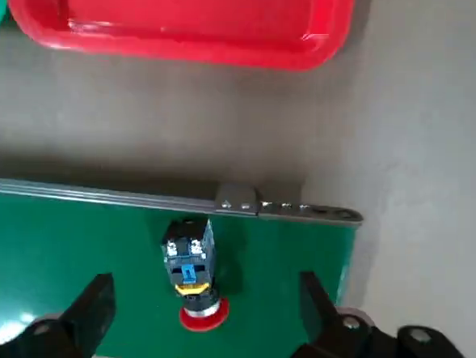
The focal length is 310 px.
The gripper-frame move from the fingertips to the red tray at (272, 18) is 47 mm right, 164 mm up and 124 mm forward.
